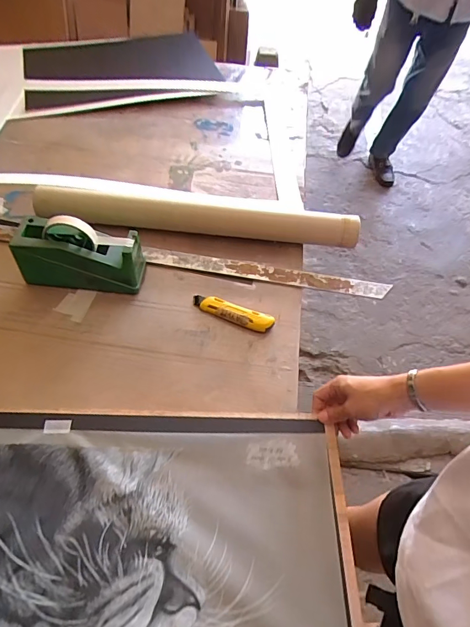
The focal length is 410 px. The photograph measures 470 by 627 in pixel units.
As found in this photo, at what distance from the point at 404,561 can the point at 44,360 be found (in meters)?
0.563

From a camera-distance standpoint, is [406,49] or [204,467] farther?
[406,49]

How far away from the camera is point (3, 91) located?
113.0 centimetres

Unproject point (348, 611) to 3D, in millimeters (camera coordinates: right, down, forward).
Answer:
(130, 340, 466)

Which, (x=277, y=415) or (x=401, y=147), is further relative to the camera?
(x=401, y=147)

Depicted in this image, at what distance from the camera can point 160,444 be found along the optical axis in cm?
56.1

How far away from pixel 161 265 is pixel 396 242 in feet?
5.202

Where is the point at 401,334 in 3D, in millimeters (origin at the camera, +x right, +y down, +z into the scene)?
(688, 85, 1684)

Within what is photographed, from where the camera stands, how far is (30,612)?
0.447m

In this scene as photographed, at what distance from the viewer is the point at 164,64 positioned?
1.246 m

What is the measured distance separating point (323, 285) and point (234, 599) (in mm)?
521

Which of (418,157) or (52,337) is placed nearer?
(52,337)

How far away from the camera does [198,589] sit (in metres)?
0.468

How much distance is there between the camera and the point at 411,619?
1.412 ft

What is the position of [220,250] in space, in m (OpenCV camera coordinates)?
(-0.028, -0.124, 0.802)

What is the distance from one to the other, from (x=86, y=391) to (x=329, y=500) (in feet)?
1.238

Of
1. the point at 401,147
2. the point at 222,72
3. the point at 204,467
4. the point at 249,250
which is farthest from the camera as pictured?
the point at 401,147

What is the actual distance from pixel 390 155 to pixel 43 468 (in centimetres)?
236.1

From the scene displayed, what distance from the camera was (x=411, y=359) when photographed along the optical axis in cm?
160.6

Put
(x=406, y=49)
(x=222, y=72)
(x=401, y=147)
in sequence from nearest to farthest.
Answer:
(x=222, y=72)
(x=406, y=49)
(x=401, y=147)

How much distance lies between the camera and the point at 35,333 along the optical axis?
26.13 inches

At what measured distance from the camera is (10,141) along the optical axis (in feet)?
3.289

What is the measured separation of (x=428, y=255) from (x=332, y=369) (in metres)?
0.867
